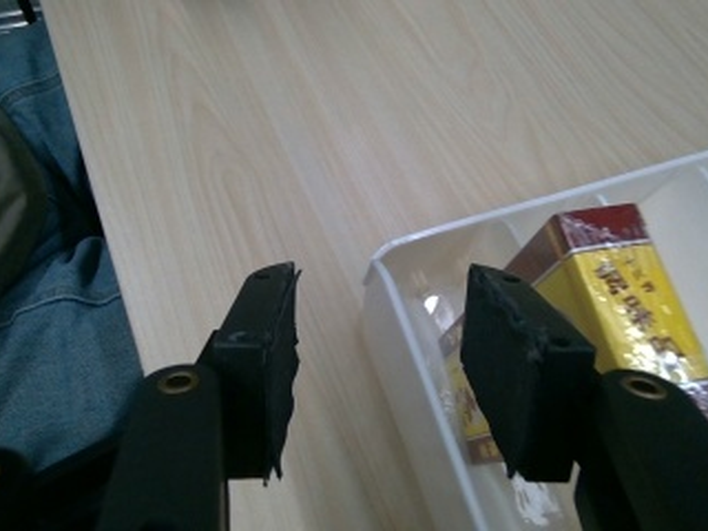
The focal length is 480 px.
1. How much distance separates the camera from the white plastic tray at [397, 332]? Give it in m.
approximately 0.200 metres
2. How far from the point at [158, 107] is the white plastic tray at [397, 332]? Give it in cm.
approximately 19.7 centimetres
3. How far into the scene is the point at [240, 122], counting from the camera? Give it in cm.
approximately 28.1 centimetres
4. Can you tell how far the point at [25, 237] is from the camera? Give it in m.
approximately 0.316 metres
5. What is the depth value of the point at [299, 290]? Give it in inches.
approximately 9.6 inches
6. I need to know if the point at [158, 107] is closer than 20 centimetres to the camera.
nope
